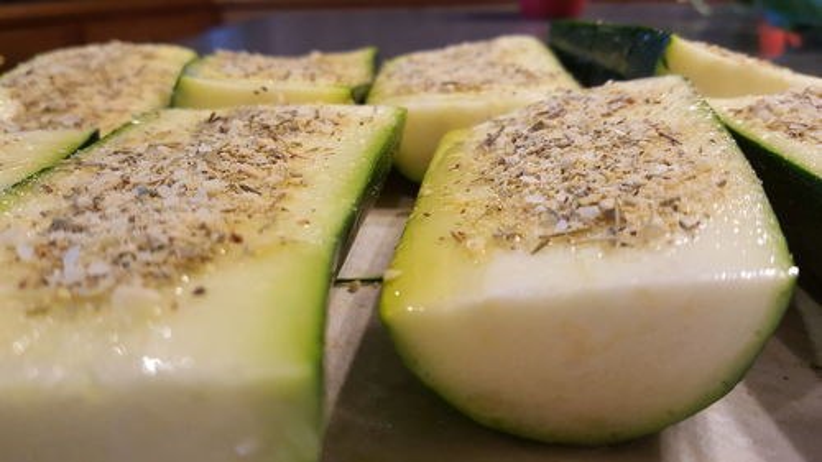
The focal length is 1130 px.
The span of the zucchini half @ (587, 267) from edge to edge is 55 mm.
